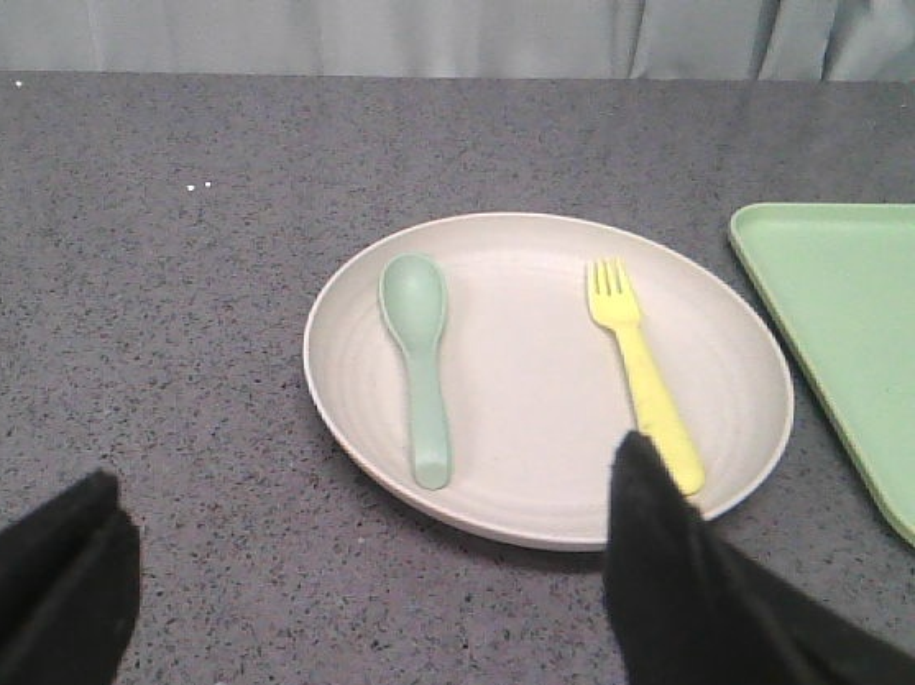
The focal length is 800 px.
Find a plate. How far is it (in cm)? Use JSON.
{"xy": [537, 401], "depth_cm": 39.7}
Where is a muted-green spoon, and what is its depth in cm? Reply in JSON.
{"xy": [413, 294], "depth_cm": 42.7}
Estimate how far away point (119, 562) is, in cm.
9.6
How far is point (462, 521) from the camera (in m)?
0.312
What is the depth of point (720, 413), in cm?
38.4
